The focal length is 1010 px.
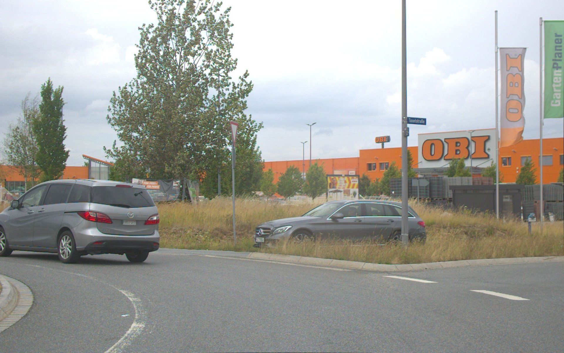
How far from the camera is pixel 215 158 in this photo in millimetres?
45312

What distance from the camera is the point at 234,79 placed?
148ft

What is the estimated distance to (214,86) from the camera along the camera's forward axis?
45855 mm

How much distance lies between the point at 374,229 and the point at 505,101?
65.0ft

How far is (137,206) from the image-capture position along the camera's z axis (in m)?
18.6

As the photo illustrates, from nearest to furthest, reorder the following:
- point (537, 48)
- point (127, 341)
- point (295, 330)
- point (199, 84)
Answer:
1. point (127, 341)
2. point (295, 330)
3. point (537, 48)
4. point (199, 84)

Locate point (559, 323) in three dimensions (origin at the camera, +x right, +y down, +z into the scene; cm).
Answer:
(313, 168, 1127)

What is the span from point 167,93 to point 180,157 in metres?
2.98

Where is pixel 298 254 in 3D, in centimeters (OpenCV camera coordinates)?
(41, 178, 2216)

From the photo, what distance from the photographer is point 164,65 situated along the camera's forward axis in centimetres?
4513

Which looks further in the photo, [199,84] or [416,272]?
[199,84]

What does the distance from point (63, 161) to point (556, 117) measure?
79.2 ft

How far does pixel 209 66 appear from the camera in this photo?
46042 mm

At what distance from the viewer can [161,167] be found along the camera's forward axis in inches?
1782

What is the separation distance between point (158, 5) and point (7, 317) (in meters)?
35.9

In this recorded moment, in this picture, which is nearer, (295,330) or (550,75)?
(295,330)

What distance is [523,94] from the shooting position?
43727 mm

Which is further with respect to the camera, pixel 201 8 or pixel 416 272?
pixel 201 8

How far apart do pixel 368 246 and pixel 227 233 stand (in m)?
11.7

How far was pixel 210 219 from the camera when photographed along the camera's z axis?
110ft

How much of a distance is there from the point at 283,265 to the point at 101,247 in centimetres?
394

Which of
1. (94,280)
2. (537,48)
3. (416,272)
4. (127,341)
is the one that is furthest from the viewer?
(537,48)

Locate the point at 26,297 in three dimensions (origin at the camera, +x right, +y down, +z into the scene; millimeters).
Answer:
(-3278, 1596, 12998)
